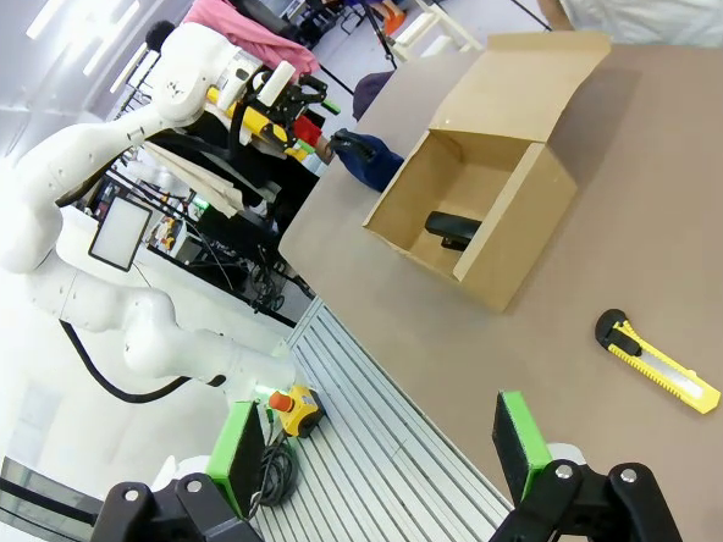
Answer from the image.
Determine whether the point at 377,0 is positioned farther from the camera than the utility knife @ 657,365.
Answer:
Yes
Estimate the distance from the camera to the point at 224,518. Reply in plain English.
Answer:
Depth: 85 mm.
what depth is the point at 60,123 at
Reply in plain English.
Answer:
That's 4400 mm.
